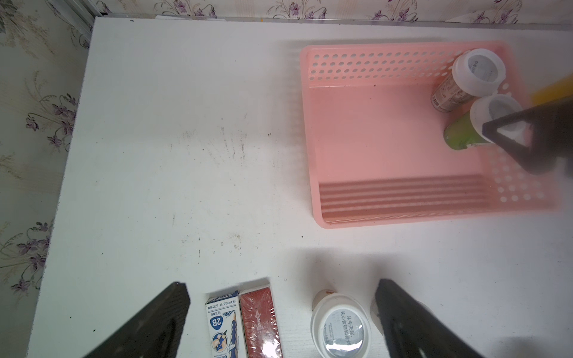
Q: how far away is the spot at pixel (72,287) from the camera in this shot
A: 30.2 cm
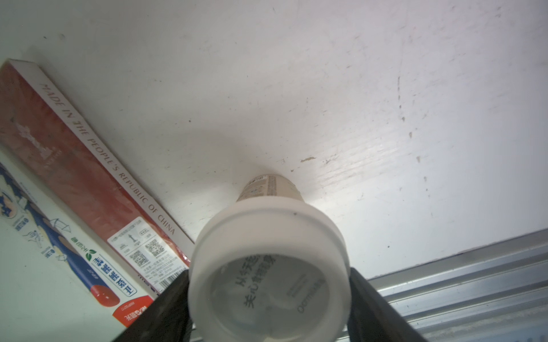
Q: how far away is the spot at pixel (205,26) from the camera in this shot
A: 11.3 cm
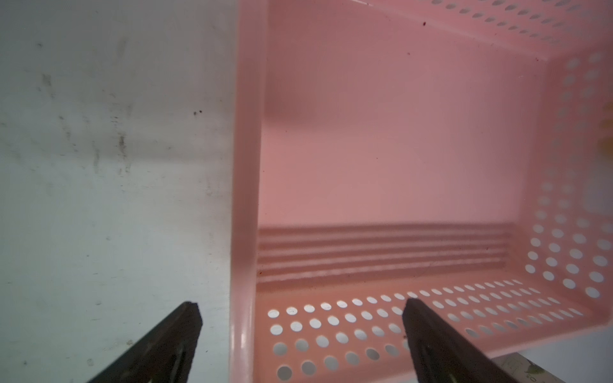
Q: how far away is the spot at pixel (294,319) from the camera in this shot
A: 16.3 cm
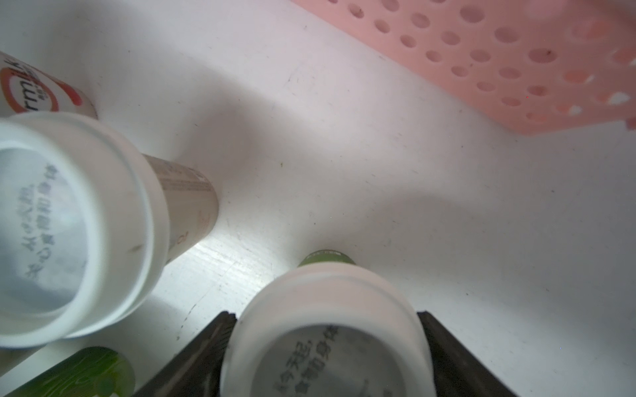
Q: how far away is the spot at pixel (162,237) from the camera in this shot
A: 7.7 cm
